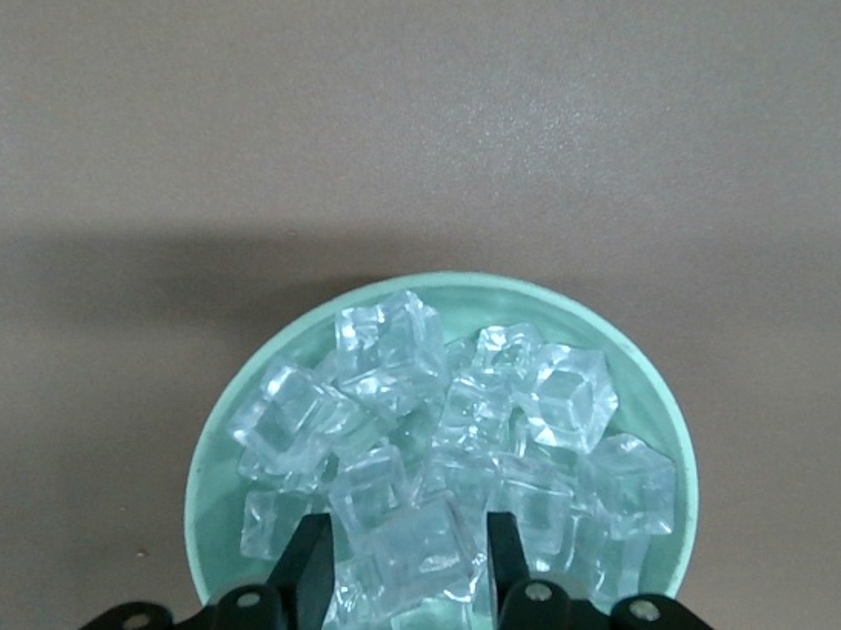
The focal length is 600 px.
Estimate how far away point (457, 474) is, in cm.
17.5
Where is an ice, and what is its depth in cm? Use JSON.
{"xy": [565, 395], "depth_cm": 16.9}
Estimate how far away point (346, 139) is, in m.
0.183
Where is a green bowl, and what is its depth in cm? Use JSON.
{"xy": [472, 301], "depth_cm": 16.6}
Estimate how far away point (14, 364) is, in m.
0.189
